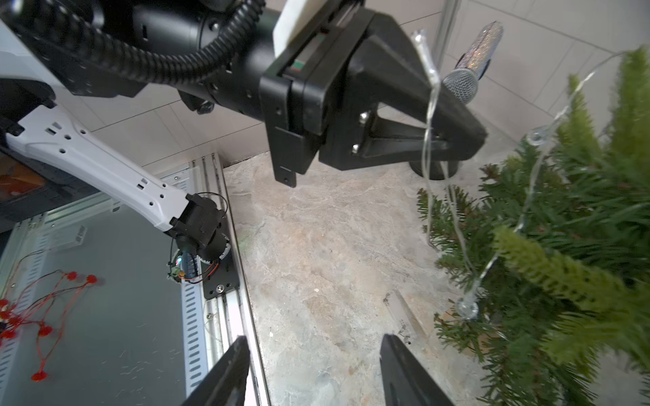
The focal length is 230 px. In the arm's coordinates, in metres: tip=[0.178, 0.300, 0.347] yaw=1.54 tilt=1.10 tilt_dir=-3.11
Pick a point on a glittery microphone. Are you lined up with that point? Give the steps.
Glittery microphone: at (461, 81)
Going straight down, the gripper lands at: (340, 382)
Error right in the picture ~ 0.205 m
Error up in the picture ~ 0.334 m
Picture right, in the arm's axes = (cos(yaw), sin(yaw)) = (cos(1.54), sin(1.54)) = (0.031, 1.000)
Picture up, in the arm's axes = (-sin(yaw), cos(yaw)) = (-1.000, 0.031)
Move = error right * picture right + error up * picture up = 0.205 * (0.031, 1.000) + 0.334 * (-1.000, 0.031) = (-0.328, 0.215) m
Goal = tip + move = (0.178, 0.300) + (-0.328, 0.215) = (-0.150, 0.515) m
Length of the move = sqrt((-0.328)**2 + 0.215**2) = 0.392 m
Lined up (within 0.02 m)? 0.392 >= 0.02, so no
